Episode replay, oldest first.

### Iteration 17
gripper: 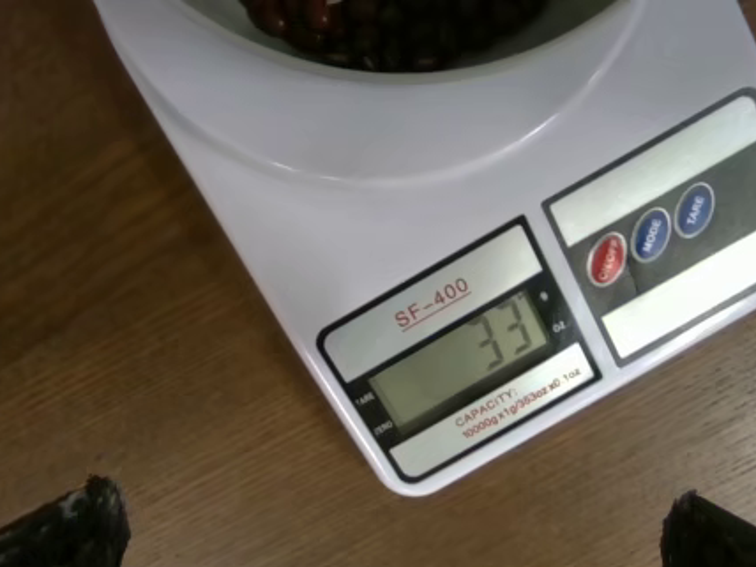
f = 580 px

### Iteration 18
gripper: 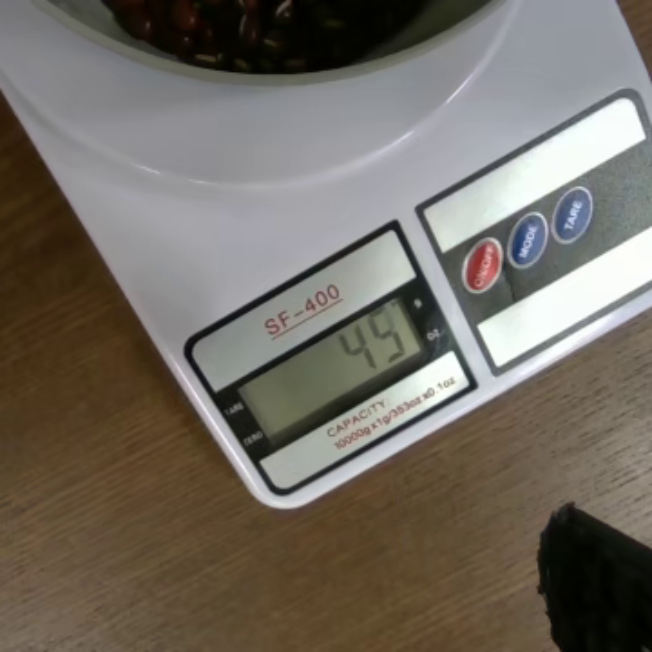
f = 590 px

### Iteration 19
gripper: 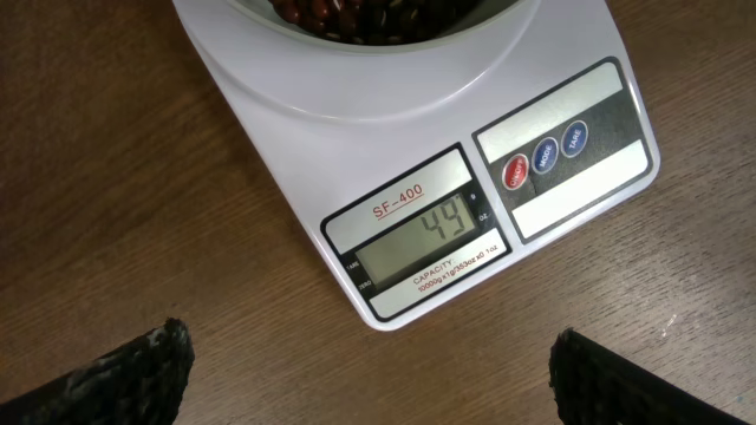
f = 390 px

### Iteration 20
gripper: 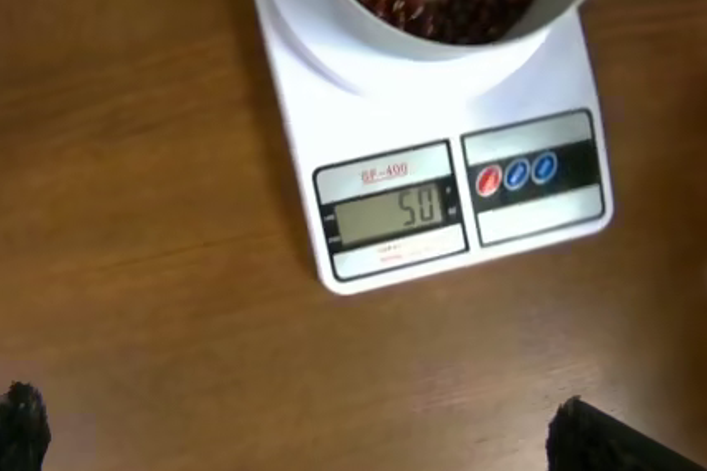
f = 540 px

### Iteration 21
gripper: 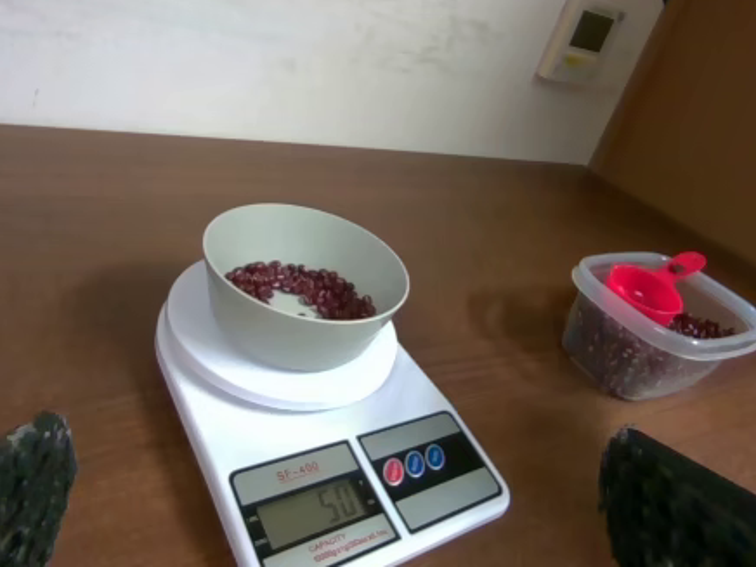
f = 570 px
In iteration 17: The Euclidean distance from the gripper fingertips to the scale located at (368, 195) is 90 mm.
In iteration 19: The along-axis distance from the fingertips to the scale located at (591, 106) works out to 94 mm.
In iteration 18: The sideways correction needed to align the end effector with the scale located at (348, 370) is 21 mm right.
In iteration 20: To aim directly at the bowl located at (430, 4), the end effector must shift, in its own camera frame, up.
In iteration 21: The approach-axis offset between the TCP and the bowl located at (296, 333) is 163 mm.
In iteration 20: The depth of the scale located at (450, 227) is 262 mm.
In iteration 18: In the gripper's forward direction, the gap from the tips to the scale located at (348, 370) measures 75 mm.
